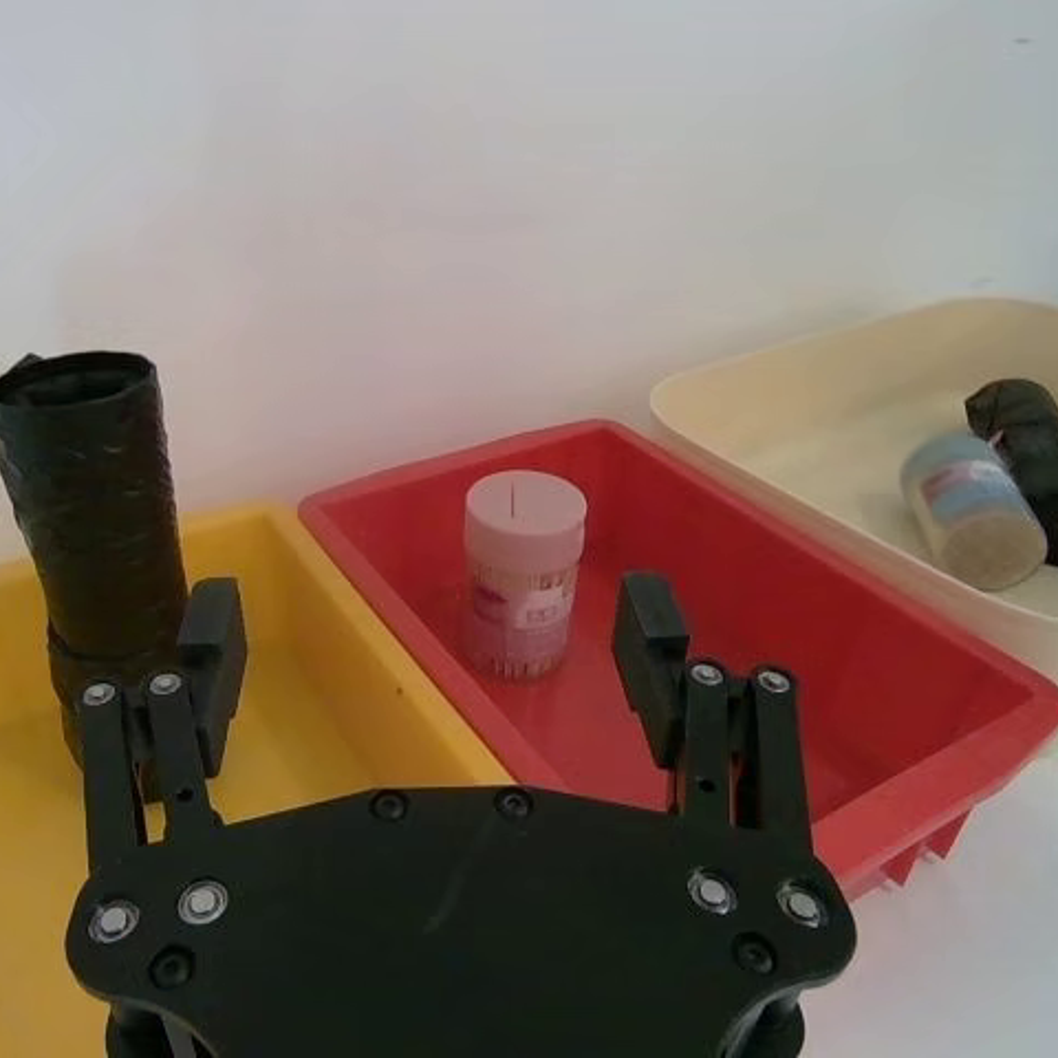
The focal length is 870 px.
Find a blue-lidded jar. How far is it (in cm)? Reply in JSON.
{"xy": [970, 503], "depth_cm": 47.2}
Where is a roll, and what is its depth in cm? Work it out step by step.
Location: (98, 519)
Edges: (35, 563), (176, 527)
Size in pixels = sqrt((176 - 35)^2 + (563 - 527)^2) = 146 px
True size ≈ 4.4 cm
Distance from the camera = focal length * true size / size in pixels = 870 * 4.4 / 146 = 26.2 cm
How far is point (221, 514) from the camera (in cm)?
38.7
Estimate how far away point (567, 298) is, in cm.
47.3
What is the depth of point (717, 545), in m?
0.397
